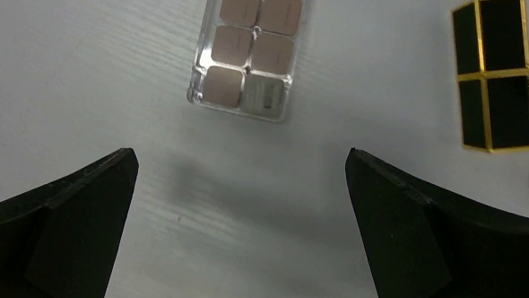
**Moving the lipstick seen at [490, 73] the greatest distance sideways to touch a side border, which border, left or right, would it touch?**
Left

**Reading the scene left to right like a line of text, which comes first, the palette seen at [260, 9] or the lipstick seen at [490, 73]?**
The palette

